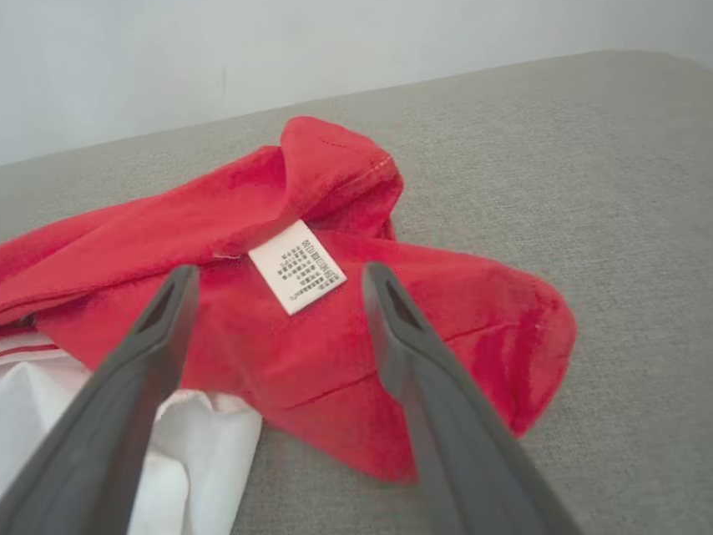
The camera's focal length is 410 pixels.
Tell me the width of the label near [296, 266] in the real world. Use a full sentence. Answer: In reality, the label near [296, 266] is 1.1 inches wide.
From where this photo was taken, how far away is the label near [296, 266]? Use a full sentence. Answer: Measured from the camera, the label near [296, 266] is 6.5 inches away.
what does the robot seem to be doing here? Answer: it looks like the gripper is reaching in to pick up or handle some cloth.
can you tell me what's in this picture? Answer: two dark gripper fingers are open over a crumpled red cloth with a white printed tag, with some white fabric beside it on a grey surface.
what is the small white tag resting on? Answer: the red fabric
